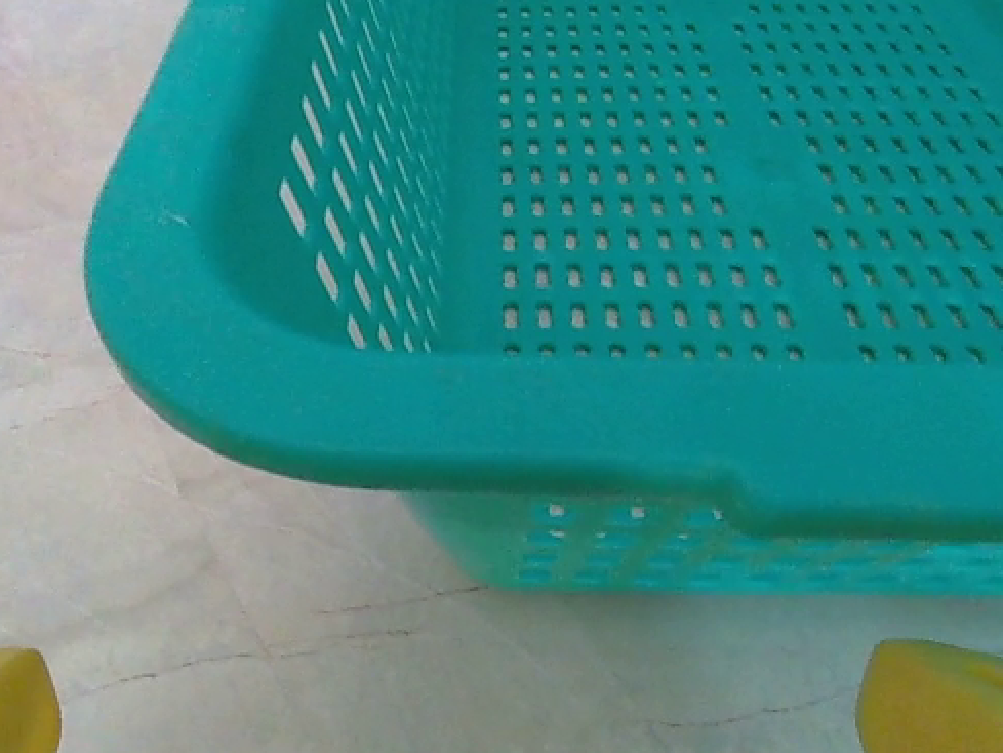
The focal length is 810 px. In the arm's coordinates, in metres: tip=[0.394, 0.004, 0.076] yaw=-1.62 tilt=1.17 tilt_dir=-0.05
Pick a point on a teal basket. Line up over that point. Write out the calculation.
Teal basket: at (413, 403)
Where the gripper would land: (456, 688)
Offset right in the picture ≈ -0.004 m
Offset up in the picture ≈ 0.011 m
Picture right, in the arm's axes = (cos(yaw), sin(yaw)) = (cos(-1.62), sin(-1.62)) = (-0.049, -0.999)
Picture up, in the arm's axes = (-sin(yaw), cos(yaw)) = (0.999, -0.049)
Move = offset right × picture right + offset up × picture up = -0.004 × (-0.049, -0.999) + 0.011 × (0.999, -0.049) = (0.011, 0.003) m
Target = tip + move = (0.394, 0.004) + (0.011, 0.003) = (0.405, 0.007) m
Length of the move = √(0.011² + 0.003²) = 0.011 m
Already lined up (within 0.02 m)? 0.011 < 0.02, so yes
